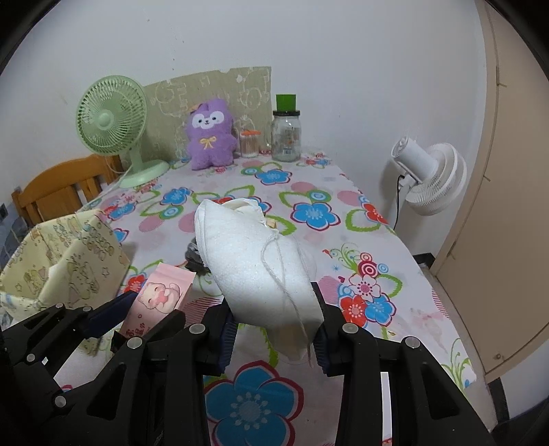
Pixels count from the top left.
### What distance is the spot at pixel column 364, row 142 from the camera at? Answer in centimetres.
65.7 cm

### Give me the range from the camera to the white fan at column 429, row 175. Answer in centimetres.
53.4 cm

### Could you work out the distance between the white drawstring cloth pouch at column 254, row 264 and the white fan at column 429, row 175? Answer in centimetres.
71.7 cm

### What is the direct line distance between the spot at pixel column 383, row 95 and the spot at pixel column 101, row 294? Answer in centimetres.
88.6 cm

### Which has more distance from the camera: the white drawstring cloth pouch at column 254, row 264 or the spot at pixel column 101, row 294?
the spot at pixel column 101, row 294

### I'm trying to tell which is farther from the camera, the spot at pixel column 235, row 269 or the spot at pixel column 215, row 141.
the spot at pixel column 215, row 141

